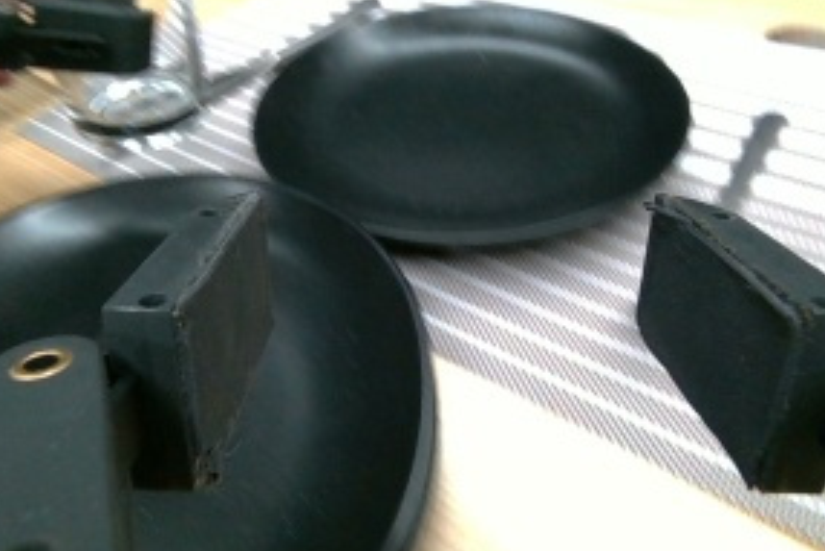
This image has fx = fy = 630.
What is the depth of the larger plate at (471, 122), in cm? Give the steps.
Actual size ~ 20.4 cm
Edges: (255, 125), (687, 125)
Apparent size = 687 - 255 = 432 px
Distance from the camera = focal length * actual size / apparent size = 630 * 20.4 / 432 = 29.8 cm
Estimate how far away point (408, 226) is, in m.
0.252
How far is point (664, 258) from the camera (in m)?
0.099
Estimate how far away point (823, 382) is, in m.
0.072
